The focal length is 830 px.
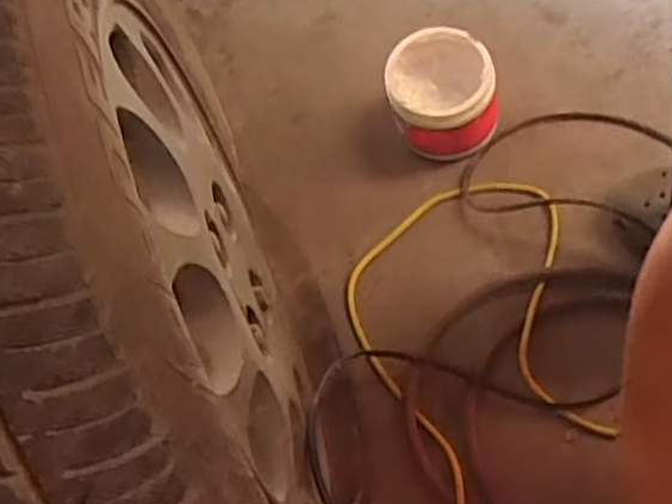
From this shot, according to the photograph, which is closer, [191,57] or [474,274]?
[191,57]

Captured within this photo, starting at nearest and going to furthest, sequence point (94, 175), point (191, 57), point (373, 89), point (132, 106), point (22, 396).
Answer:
point (22, 396) < point (94, 175) < point (132, 106) < point (191, 57) < point (373, 89)

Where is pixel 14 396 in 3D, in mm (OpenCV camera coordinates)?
(-113, 53, 325)

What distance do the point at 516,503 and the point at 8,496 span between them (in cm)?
47.3

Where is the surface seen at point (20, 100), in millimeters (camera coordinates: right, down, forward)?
(-114, -55, 348)

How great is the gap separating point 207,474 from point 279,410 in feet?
0.668

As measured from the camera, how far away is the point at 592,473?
678mm

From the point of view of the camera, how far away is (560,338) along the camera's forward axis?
0.733 m

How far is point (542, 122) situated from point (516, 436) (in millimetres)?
331

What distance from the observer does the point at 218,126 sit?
0.756 metres

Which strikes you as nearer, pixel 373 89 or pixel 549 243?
pixel 549 243

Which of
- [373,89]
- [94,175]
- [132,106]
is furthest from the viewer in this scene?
[373,89]

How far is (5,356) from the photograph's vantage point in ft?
1.066

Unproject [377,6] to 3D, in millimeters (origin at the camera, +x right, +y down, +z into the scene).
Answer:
(51, -269, 949)

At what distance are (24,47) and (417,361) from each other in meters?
0.461

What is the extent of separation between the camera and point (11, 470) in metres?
0.327

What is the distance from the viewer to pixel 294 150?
884 millimetres

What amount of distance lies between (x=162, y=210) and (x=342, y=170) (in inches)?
16.07

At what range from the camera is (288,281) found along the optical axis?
0.798 meters

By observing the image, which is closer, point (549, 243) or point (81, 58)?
point (81, 58)

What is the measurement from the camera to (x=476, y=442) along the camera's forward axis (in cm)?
73.1

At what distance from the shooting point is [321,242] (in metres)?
0.893

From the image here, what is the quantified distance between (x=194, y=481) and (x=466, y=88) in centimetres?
60.5
